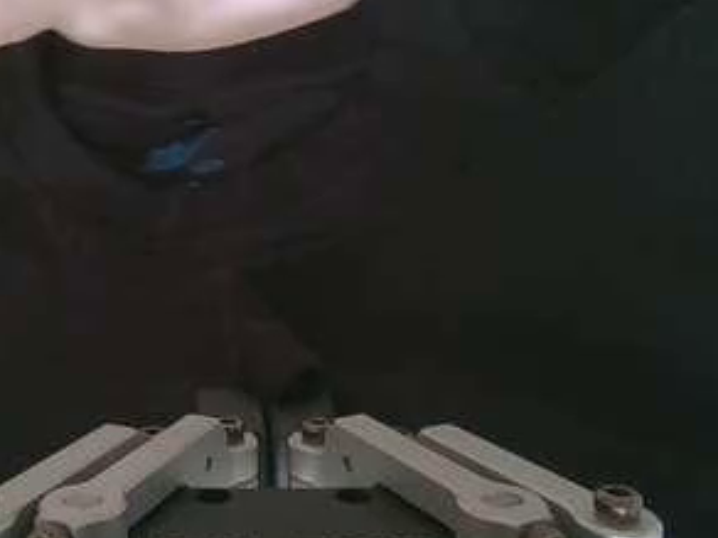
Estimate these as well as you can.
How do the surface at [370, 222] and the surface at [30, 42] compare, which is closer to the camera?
the surface at [370, 222]
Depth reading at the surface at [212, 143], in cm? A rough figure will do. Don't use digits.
thirty-six centimetres
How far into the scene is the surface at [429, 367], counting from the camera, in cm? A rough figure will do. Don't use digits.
twenty-seven centimetres
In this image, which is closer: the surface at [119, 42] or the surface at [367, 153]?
the surface at [367, 153]
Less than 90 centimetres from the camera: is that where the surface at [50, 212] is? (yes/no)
yes
